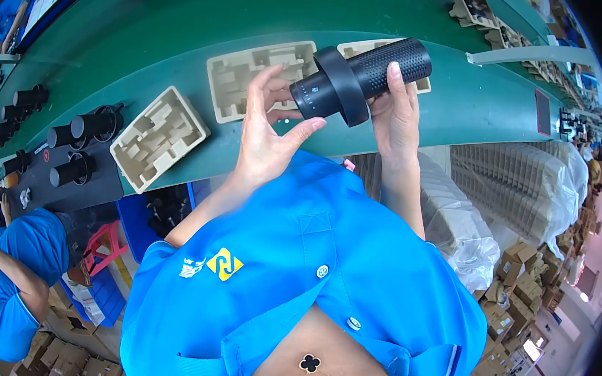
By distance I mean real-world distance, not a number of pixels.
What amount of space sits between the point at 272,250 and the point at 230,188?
0.116 meters

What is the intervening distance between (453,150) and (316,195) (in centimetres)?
169.2

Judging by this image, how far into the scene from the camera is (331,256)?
171 millimetres

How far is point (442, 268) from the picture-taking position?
0.608 ft

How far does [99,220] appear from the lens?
69.0cm

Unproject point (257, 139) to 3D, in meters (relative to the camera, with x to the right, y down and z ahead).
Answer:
(-0.045, -0.051, 0.229)

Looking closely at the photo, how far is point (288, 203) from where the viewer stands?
0.690 feet

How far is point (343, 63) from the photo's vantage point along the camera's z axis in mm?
201

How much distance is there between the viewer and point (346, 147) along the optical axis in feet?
1.909

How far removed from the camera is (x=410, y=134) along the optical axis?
9.27 inches

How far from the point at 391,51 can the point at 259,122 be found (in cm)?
17.3

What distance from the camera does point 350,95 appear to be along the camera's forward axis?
21.0 centimetres

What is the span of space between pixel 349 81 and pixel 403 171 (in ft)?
0.458

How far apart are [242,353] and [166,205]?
135.1 cm

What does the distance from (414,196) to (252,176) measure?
221 mm

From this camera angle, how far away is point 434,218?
0.551 m

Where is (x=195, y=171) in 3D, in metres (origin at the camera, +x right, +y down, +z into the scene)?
(-0.283, -0.048, 0.553)

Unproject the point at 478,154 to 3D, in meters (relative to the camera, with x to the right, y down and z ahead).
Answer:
(1.225, -0.244, 1.163)
